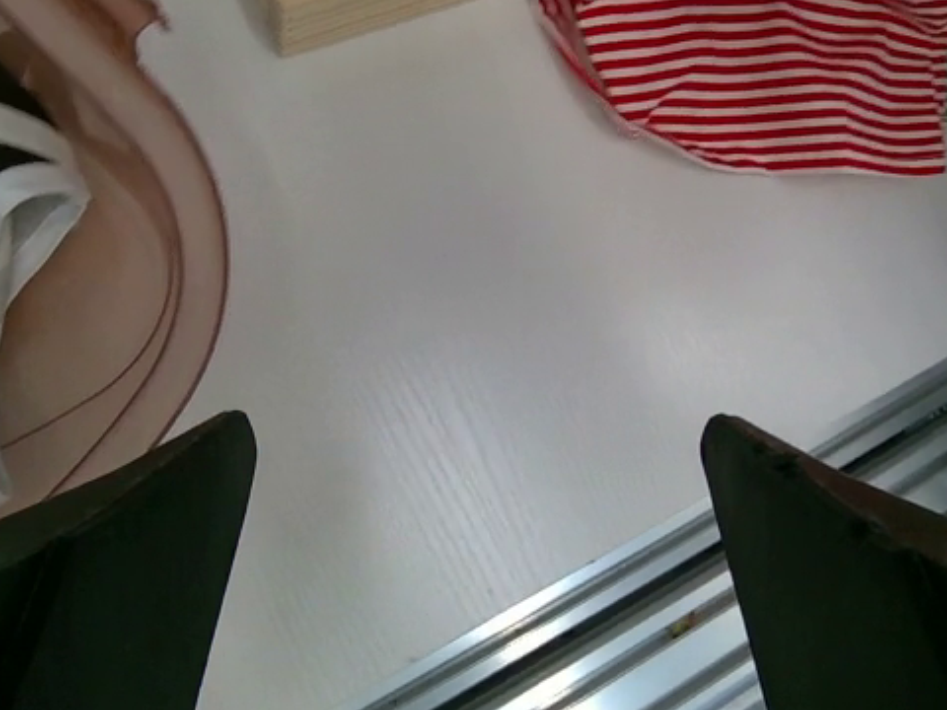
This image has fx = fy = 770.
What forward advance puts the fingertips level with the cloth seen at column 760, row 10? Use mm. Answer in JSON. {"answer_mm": 340}
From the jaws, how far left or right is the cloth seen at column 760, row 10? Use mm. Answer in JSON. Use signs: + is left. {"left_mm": -150}
